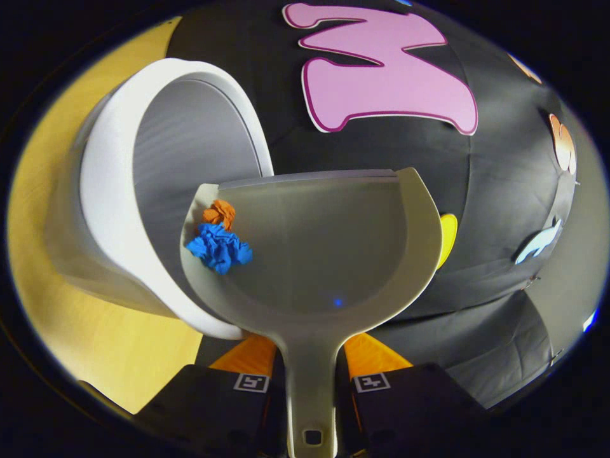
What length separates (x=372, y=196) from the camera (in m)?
0.16

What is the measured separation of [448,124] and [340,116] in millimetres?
174

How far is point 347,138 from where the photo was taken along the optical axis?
0.25 m

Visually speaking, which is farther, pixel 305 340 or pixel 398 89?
pixel 398 89

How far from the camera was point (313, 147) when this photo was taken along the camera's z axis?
264 millimetres

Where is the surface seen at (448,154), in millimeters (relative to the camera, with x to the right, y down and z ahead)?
(228, -138, 245)

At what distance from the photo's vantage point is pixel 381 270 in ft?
0.47

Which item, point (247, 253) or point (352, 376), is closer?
point (352, 376)

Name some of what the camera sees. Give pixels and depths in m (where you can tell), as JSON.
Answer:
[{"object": "white garbage bin", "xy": [111, 203]}, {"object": "pale dustpan", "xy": [320, 254], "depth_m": 0.157}, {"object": "orange paper wad", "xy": [219, 212], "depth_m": 0.162}, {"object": "blue paper wad", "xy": [217, 247], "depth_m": 0.143}]

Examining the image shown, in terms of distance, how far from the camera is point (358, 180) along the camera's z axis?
0.549ft

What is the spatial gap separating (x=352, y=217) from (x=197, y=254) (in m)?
0.13

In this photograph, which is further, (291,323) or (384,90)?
(384,90)

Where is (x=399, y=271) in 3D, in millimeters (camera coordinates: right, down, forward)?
(72, 36, 139)

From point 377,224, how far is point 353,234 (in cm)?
2.2

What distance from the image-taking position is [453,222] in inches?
12.63

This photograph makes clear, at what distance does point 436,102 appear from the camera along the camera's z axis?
18.7 cm

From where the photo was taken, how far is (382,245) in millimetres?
150

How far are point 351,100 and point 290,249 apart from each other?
0.736 ft
